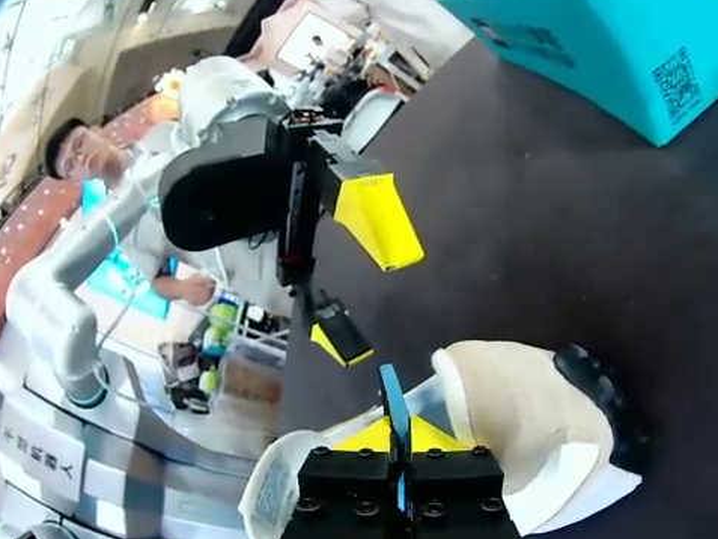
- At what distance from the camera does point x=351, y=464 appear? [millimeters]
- 73mm
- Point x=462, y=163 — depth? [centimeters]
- 35.2cm
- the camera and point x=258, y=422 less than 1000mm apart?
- no
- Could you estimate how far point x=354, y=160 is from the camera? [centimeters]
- 13.6cm
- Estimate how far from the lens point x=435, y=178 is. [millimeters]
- 392mm
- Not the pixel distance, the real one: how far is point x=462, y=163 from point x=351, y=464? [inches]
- 14.0in
